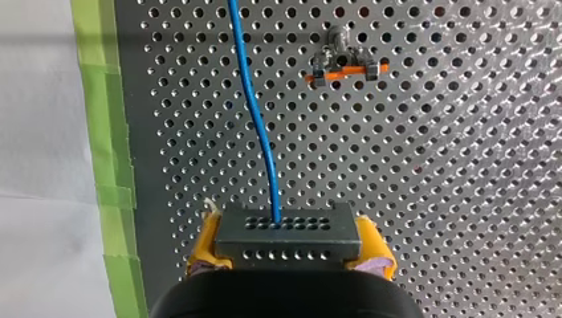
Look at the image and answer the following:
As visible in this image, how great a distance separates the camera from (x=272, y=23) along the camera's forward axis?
341 mm

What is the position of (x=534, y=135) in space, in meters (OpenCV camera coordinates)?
(0.224, -0.031, 0.357)

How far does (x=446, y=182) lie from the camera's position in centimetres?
38.3

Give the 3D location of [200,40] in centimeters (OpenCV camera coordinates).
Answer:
(-7.3, -11.6, 35.7)

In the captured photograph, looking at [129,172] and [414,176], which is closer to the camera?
[414,176]

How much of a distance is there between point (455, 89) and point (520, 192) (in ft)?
0.41

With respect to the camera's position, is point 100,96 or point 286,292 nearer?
point 286,292

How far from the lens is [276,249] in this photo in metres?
0.12

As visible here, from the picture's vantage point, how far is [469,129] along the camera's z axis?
0.36 m

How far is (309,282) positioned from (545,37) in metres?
0.34

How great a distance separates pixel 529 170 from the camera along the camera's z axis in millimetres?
371

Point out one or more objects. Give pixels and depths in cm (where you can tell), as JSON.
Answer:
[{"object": "orange clip", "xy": [341, 62]}, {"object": "dark connector", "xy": [288, 232], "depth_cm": 12.2}]

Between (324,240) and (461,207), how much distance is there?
31.7 cm

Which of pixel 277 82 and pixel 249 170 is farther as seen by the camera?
pixel 249 170

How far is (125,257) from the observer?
464 mm

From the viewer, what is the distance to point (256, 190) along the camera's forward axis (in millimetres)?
408

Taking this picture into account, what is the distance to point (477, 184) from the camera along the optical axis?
380mm

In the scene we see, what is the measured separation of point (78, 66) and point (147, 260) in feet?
0.73
